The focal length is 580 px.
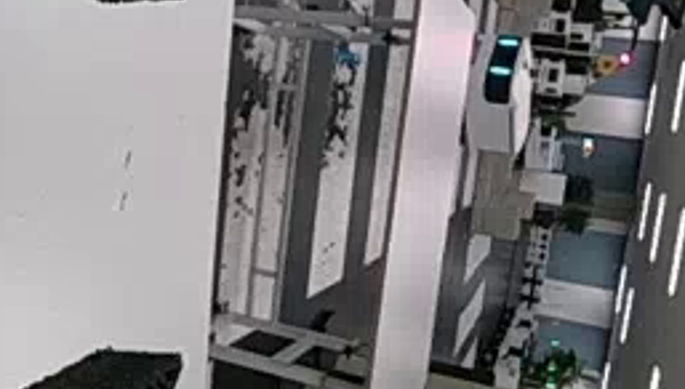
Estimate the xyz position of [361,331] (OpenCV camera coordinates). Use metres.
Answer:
(0.123, 0.833, 3.549)

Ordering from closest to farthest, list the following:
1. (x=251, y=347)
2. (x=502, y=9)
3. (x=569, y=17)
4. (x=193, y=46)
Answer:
(x=193, y=46) < (x=251, y=347) < (x=502, y=9) < (x=569, y=17)

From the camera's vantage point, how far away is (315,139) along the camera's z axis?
2542 millimetres

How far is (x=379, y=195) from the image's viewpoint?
137.77 inches

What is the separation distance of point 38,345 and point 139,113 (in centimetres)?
20.2

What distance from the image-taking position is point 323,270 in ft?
9.411

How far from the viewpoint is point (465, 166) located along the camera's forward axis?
5.781 meters

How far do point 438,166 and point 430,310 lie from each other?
49.0 cm

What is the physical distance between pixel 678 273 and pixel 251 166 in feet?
23.192

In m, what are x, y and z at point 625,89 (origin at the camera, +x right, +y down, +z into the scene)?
(5.850, -2.182, 11.366)

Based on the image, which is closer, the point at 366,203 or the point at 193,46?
the point at 193,46

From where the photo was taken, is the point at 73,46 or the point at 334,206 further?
the point at 334,206

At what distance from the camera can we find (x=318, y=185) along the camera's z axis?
104.71 inches

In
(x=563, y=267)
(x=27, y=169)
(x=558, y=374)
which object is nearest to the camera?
(x=27, y=169)

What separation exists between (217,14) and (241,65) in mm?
1395

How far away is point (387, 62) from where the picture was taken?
10.648 feet

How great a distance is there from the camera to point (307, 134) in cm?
246.1

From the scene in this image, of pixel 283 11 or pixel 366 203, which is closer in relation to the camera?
pixel 283 11

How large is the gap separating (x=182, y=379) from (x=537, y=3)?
635.8 cm

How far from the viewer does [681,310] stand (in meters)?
6.743

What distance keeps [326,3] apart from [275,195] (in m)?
0.832

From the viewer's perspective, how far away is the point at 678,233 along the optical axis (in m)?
7.688

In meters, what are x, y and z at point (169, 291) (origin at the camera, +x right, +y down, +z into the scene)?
(-0.171, 0.097, 0.602)
